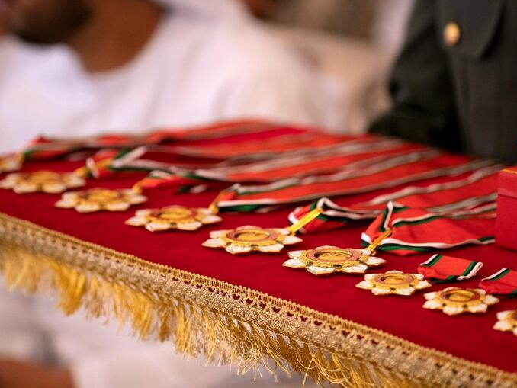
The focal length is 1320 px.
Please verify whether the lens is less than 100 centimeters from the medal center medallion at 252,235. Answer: yes
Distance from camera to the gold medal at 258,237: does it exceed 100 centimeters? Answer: no
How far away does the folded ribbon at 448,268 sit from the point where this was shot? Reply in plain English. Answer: Depth: 75 centimeters.
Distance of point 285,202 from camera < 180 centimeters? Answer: yes
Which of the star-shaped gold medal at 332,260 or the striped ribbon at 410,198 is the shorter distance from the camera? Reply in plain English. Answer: Going with the star-shaped gold medal.
